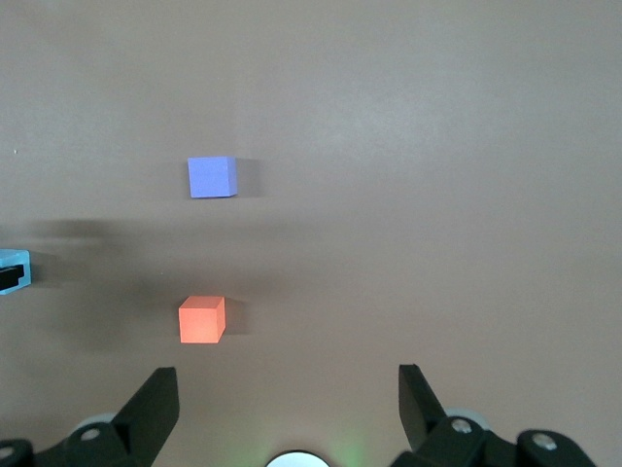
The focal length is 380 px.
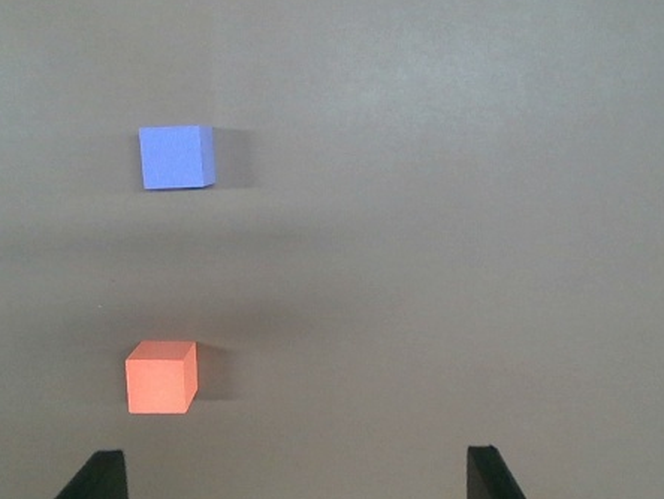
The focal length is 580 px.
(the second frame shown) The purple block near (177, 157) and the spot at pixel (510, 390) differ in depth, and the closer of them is the purple block near (177, 157).
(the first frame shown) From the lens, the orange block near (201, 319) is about 61.3 centimetres away.
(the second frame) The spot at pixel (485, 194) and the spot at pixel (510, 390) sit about 23.4 centimetres from each other.
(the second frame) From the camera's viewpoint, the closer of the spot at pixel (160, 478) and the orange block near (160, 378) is the orange block near (160, 378).
